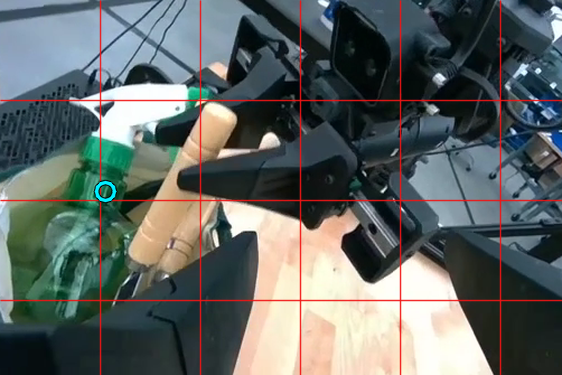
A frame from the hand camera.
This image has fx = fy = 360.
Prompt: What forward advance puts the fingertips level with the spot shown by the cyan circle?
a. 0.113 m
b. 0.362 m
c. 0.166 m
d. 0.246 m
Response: a.

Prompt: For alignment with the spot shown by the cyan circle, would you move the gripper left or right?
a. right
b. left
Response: b.

